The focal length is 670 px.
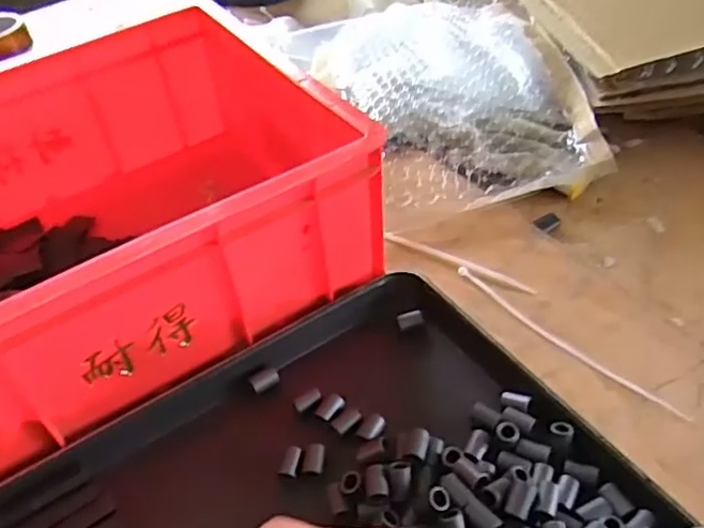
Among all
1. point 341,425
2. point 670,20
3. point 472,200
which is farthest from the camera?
point 670,20

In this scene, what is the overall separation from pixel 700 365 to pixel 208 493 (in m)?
0.336

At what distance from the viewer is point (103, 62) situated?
57.8cm

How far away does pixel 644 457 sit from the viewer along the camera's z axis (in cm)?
42.6

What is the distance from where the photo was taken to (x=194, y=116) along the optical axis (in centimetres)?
66.0

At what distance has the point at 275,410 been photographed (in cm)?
45.0

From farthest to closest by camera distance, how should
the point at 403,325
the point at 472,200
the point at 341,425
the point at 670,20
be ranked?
the point at 670,20
the point at 472,200
the point at 403,325
the point at 341,425

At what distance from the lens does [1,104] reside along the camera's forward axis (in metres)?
0.553

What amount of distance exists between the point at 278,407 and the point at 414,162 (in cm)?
25.2

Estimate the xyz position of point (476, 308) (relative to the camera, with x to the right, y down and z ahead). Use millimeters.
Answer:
(96, 35, 511)

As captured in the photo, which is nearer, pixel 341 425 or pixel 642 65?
pixel 341 425

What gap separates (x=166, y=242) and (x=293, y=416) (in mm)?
147

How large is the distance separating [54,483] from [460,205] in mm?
370

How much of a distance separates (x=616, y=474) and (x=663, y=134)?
394mm

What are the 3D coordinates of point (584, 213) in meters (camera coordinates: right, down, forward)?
(0.209, -0.045, 0.595)

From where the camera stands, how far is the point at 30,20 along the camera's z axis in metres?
0.938

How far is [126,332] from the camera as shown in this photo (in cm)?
41.3

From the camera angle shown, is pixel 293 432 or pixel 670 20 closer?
pixel 293 432

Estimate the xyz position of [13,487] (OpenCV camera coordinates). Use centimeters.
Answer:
(-20.9, 13.8, 41.4)

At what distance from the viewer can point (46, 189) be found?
0.619 meters

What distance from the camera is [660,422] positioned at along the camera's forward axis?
0.436m

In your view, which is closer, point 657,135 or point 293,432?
point 293,432

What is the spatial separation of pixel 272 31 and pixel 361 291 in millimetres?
484
